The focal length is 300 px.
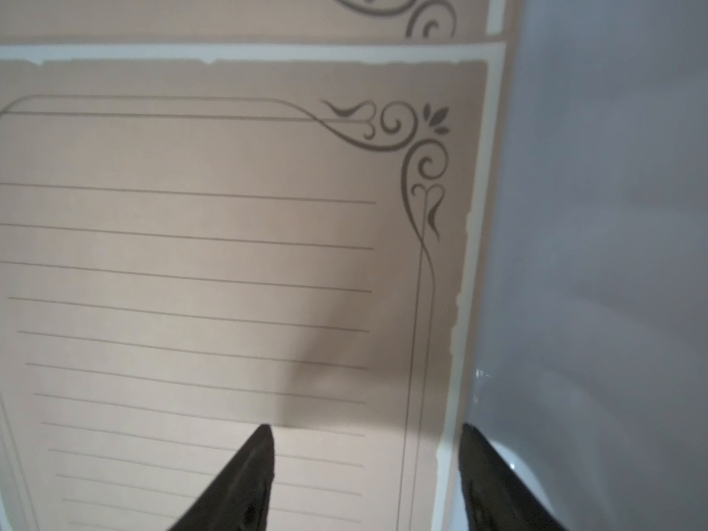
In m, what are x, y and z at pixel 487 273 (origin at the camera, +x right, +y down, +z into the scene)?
(0.037, 0.002, 0.082)

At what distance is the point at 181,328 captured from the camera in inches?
3.91

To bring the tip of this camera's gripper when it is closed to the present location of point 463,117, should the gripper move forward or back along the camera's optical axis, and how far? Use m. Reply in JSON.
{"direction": "back", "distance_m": 0.022}

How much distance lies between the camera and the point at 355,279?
8.7 cm

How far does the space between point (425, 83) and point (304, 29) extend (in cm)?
3.2

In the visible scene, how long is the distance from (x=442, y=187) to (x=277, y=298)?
5.6cm

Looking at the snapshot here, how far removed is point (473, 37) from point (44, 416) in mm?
186

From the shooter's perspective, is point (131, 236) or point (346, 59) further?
point (131, 236)

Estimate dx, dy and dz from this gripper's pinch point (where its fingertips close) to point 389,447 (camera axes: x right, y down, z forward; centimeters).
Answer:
(0.8, 0.5, 0.4)

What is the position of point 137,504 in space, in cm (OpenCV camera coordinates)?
(-8.7, 9.0, 12.3)

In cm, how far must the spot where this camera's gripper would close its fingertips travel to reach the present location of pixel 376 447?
0.8

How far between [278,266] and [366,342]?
0.034 metres

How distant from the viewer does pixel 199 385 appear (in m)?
0.104

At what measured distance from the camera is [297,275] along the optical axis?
89 millimetres

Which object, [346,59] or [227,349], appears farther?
[227,349]

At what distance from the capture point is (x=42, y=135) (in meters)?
0.090

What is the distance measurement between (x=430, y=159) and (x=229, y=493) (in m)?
0.088

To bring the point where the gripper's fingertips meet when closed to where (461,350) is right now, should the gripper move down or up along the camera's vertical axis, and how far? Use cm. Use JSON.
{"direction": "up", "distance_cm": 2.8}

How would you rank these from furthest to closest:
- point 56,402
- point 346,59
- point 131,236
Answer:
point 56,402, point 131,236, point 346,59

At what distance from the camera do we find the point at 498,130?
73 mm

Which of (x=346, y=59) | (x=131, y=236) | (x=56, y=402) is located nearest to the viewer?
(x=346, y=59)

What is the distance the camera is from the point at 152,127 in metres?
0.085

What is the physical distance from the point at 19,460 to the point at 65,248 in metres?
0.096

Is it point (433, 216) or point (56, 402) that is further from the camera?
point (56, 402)

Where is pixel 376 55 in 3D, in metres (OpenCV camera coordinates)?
(0.006, -0.047, 0.072)

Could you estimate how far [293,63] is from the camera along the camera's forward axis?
75 mm

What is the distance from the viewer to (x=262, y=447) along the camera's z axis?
0.280ft
